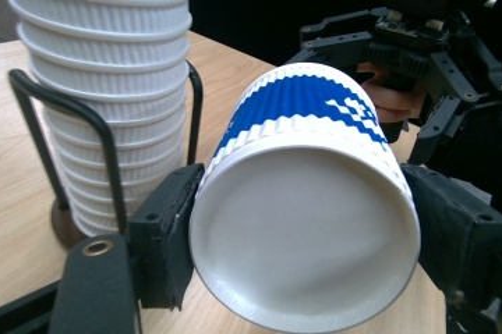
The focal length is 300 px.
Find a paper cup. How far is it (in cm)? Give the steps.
Location: (304, 227)
Edge pixels: (191, 250), (395, 162)
Apparent span = sqrt((395 - 191)^2 + (250 - 162)^2) = 222 px
True span ≈ 5.4 cm
Depth = focal length * true span / apparent span = 300 * 5.4 / 222 = 7.3 cm
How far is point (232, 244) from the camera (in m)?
0.076
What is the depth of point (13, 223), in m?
0.222
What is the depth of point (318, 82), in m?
0.094
